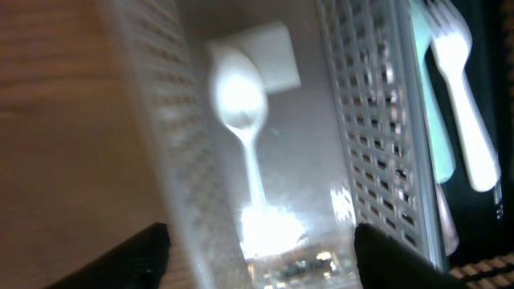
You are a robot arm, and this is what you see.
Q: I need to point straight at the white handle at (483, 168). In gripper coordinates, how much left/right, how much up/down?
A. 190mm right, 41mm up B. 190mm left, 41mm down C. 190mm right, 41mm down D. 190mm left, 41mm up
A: C
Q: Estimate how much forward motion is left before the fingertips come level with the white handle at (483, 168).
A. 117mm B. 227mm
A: A
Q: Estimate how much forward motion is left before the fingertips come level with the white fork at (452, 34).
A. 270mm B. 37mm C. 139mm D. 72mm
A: C
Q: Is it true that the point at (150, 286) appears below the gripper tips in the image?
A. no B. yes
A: B
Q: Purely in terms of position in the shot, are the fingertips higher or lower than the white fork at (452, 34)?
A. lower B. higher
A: A
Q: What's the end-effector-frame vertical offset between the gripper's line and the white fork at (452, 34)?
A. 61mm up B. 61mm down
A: A
